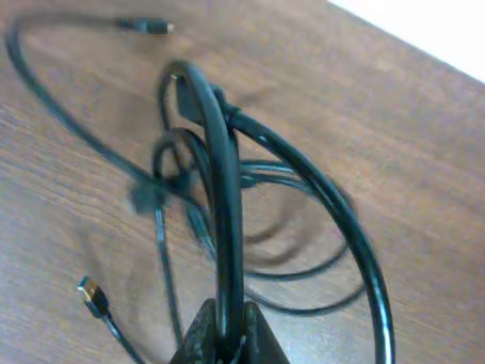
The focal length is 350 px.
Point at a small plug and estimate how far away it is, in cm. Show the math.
Location: (87, 287)
Edges: (82, 279), (106, 315)
Size in the image = √((106 − 82)² + (315 − 279)²) = 43 px
True size ≈ 3.4 cm
Distance = focal length × true size ÷ size in the image = 350 × 3.4 ÷ 43 = 27.7 cm
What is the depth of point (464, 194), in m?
0.307
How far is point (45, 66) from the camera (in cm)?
27.4
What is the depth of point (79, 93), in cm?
27.6
